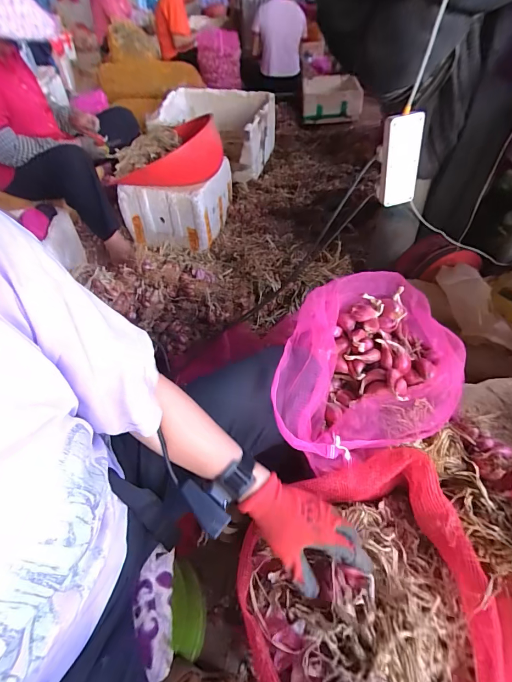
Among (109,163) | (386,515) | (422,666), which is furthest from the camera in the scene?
(109,163)

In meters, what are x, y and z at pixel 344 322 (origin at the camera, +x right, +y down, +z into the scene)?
(0.166, -0.035, 0.638)

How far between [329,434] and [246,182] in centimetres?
169.4

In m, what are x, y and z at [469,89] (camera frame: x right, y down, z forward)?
(0.578, -0.679, 0.922)

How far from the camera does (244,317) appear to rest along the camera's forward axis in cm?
114.2

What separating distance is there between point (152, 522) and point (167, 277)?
79.2 centimetres

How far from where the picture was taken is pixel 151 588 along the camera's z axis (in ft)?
1.581

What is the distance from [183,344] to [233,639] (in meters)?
0.724

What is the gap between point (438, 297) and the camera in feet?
3.630

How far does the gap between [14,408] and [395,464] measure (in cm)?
45.9

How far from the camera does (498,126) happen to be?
3.387 feet

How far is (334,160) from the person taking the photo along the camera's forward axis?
2.244m

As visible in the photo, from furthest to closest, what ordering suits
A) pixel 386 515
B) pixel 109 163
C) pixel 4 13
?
pixel 109 163
pixel 4 13
pixel 386 515

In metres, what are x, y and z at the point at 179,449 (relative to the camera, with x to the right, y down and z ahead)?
(-0.097, 0.138, 0.431)

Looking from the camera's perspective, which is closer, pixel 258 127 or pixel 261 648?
pixel 261 648

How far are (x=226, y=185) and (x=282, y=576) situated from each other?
172.1 centimetres

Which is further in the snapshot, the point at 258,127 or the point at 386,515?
the point at 258,127

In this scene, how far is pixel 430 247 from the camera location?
1166mm

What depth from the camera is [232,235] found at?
68.82 inches

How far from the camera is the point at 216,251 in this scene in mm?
1649

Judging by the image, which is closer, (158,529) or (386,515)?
(158,529)

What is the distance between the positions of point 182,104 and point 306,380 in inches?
80.81

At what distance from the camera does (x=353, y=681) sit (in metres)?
0.374
